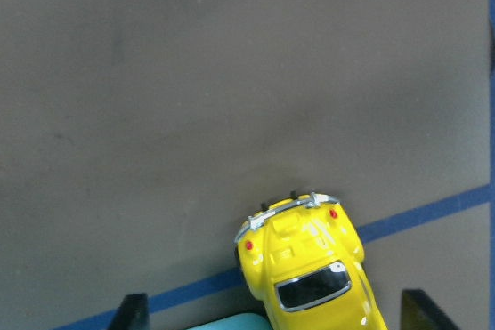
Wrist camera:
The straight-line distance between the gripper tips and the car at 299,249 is 1 inch.
